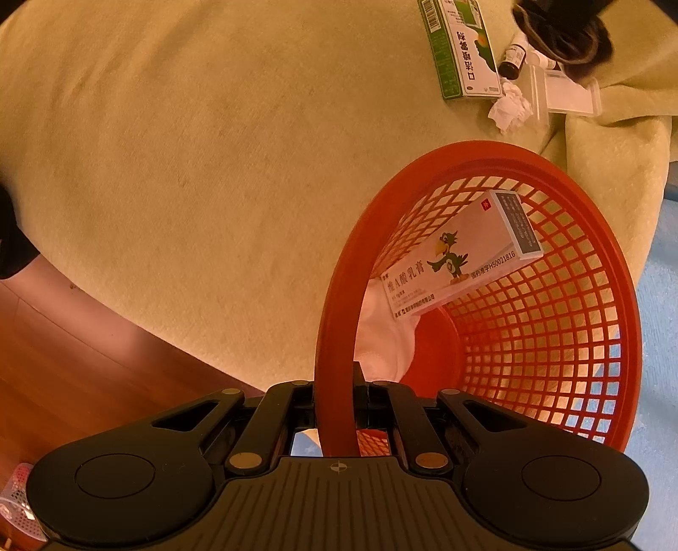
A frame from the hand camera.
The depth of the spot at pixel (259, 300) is 29.7 cm.
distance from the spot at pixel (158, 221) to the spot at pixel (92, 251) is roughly 6.9 cm
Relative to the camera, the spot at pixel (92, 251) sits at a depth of 23.3 cm.
